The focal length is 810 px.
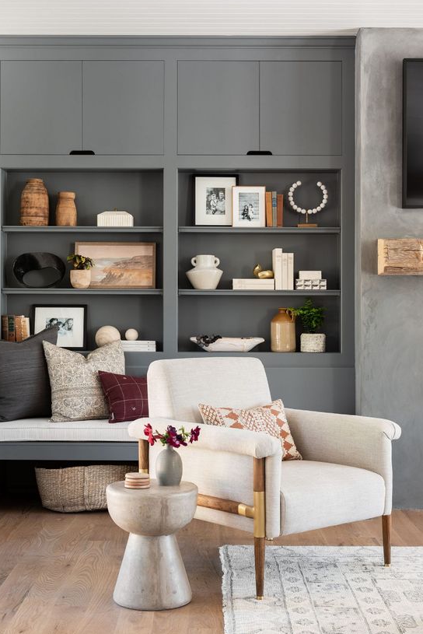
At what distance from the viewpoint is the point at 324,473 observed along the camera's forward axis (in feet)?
11.2

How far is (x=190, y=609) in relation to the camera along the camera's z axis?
3.02 meters

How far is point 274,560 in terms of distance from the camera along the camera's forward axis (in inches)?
143

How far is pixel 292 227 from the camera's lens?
16.4ft

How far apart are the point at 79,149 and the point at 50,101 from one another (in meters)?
0.34

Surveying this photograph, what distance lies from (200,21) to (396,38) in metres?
1.15

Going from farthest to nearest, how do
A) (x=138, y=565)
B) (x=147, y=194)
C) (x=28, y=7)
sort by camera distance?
1. (x=147, y=194)
2. (x=28, y=7)
3. (x=138, y=565)

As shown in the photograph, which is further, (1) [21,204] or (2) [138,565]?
(1) [21,204]

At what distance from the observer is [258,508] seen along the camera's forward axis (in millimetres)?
3158

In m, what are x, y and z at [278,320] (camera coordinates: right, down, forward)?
(0.41, 0.02, 5.01)

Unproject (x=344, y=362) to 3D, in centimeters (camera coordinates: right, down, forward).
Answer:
(79, 27, 485)

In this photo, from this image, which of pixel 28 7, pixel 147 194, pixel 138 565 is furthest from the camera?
pixel 147 194

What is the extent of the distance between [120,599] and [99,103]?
2.98m

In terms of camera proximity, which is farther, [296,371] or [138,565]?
[296,371]

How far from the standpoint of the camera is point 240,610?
2997 mm

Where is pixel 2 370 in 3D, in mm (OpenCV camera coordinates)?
(-1156, 297, 4468)

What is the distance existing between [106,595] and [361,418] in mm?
1346

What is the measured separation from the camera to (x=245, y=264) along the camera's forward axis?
17.0 feet

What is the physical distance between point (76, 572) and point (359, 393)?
2.04 m

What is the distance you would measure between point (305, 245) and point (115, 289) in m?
1.24

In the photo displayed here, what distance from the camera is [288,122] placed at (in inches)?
193

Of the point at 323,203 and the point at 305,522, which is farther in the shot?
the point at 323,203

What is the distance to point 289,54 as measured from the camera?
4.89 m
